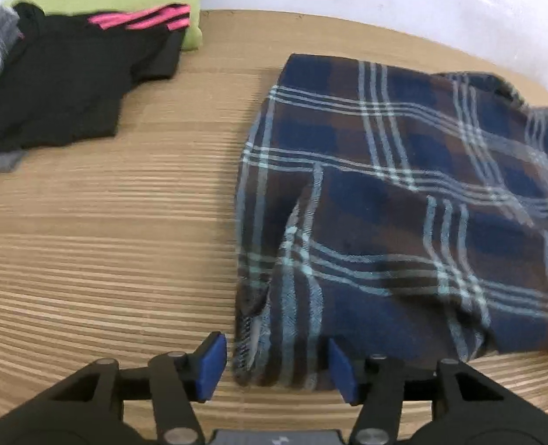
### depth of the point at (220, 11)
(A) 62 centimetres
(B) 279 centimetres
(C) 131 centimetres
(A)

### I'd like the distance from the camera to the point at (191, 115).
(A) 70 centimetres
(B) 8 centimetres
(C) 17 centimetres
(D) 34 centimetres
(D)

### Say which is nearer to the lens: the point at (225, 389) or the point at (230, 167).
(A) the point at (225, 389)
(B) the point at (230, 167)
(A)

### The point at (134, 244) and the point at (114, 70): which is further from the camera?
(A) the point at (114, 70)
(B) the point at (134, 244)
(A)

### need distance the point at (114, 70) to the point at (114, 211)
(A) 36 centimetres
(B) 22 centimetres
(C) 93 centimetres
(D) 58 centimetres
(B)

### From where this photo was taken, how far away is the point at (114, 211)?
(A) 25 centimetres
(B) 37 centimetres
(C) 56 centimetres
(A)

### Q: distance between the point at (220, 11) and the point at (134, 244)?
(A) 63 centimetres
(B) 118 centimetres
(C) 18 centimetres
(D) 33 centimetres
(A)

